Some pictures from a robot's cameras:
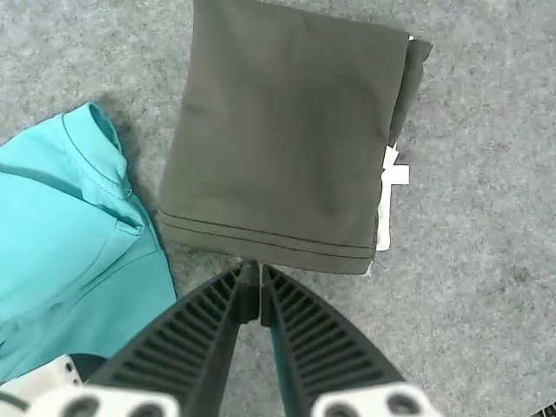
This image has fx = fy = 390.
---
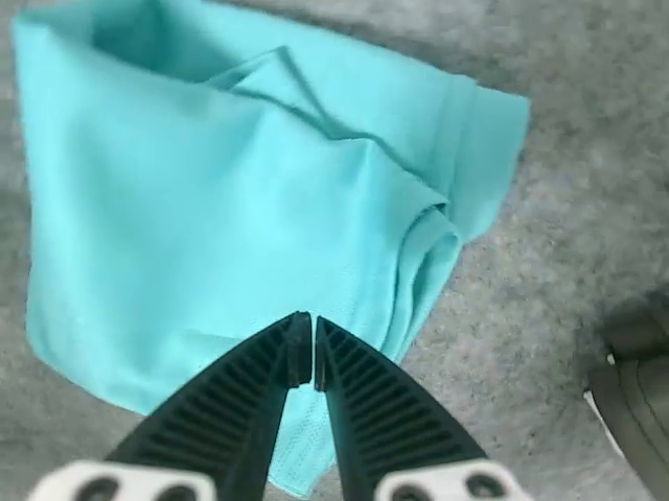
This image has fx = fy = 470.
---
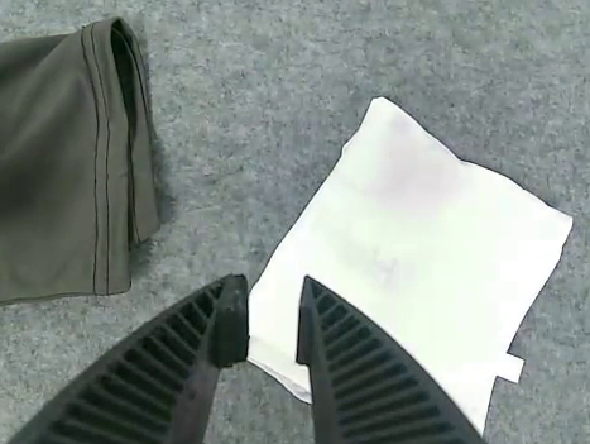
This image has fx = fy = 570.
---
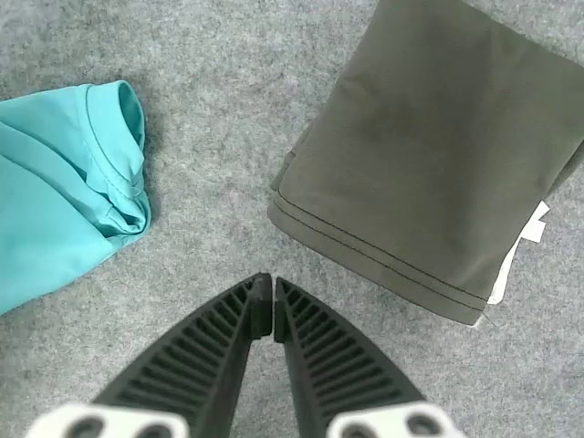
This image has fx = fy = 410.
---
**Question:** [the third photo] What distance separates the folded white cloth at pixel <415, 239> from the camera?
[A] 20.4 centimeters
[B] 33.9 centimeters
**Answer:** B

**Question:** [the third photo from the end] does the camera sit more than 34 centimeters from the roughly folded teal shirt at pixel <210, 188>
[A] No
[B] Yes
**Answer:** A

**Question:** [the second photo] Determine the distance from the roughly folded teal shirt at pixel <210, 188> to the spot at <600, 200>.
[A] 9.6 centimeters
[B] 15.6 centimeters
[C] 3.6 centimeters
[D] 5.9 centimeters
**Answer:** B

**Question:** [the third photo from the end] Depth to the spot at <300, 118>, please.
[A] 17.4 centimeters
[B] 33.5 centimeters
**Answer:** A

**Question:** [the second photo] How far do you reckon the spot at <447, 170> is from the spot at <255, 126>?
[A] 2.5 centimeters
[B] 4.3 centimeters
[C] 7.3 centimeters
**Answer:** C

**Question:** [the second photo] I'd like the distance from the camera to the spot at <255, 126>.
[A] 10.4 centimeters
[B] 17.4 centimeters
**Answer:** B

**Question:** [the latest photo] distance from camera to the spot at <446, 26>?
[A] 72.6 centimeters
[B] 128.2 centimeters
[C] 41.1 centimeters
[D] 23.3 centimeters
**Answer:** D

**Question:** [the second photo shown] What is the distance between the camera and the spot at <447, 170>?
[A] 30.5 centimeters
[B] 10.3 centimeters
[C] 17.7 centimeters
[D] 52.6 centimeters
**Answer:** C

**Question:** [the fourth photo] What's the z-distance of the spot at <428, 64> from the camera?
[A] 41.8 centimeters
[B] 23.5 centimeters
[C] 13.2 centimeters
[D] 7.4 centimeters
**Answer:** B

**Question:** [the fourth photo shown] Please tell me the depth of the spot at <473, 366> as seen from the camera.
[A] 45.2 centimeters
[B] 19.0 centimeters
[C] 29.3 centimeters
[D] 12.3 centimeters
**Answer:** C

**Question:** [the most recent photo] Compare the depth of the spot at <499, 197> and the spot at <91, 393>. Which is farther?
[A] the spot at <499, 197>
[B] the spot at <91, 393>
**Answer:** B

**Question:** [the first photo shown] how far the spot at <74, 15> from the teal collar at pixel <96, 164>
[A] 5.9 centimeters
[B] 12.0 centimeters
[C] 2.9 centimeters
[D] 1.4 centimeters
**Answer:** B

